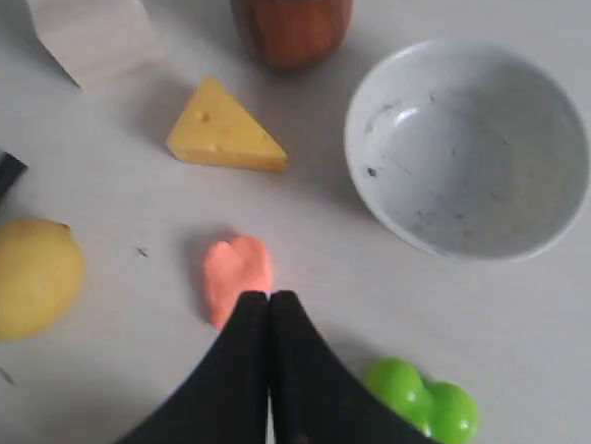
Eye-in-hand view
**Move the end effector until it points at the cheese wedge at (215, 131) — how far in each direction, sideways and vertical? No need to be exact.**
left by 0.03 metres and up by 0.00 metres

**Along the approach axis only, how far from the fingertips to the cheese wedge at (215, 131)? No need to be exact.**
0.20 metres

